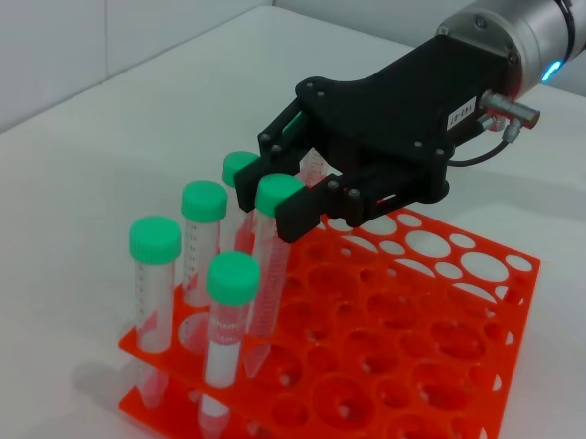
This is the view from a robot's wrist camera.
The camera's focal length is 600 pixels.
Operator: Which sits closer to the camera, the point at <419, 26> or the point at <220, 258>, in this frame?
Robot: the point at <220, 258>
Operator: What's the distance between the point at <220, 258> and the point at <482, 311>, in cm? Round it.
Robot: around 17 cm
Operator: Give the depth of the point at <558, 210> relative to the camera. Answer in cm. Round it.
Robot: around 56 cm
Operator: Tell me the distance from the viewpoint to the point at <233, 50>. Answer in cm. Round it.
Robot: around 74 cm
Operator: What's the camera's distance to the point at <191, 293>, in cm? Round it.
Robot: around 30 cm
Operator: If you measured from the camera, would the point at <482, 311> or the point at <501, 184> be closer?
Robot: the point at <482, 311>
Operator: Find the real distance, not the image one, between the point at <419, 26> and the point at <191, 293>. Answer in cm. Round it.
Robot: around 70 cm
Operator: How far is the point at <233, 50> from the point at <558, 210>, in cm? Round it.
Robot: around 41 cm
